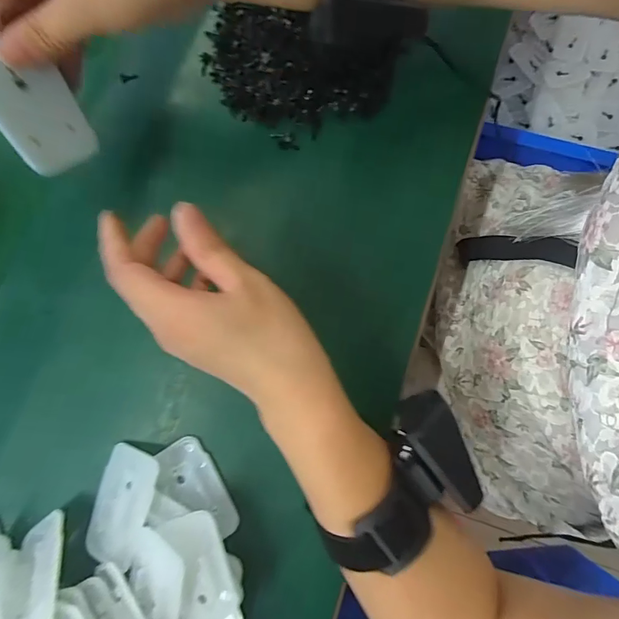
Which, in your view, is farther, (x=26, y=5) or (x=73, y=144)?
(x=73, y=144)

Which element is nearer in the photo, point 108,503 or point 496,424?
point 108,503

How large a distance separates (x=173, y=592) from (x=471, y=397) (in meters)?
0.26

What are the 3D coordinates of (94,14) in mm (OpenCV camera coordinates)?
(-108, -150, 208)

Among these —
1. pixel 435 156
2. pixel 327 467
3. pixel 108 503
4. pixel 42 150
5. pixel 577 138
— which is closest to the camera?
pixel 327 467

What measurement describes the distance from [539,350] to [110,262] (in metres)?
0.29

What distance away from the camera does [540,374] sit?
31.1 centimetres

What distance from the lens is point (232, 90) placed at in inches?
12.64

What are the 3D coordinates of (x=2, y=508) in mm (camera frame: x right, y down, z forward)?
(-200, 129, 302)

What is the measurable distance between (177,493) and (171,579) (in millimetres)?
47

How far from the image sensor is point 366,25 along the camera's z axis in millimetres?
243

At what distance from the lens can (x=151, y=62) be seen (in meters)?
0.33

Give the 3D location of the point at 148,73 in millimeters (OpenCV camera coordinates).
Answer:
(-129, -192, 334)

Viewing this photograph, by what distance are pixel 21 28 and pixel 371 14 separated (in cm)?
19.0

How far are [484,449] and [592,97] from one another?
1.770 ft

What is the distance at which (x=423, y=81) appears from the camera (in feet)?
1.20

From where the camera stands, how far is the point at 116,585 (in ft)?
0.90

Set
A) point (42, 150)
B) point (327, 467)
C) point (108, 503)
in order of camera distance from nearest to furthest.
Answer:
point (327, 467) → point (42, 150) → point (108, 503)

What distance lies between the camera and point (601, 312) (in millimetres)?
224

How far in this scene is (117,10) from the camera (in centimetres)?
20.9

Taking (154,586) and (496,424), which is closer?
(154,586)

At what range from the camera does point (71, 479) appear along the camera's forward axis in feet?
0.99

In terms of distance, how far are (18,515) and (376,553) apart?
0.24m
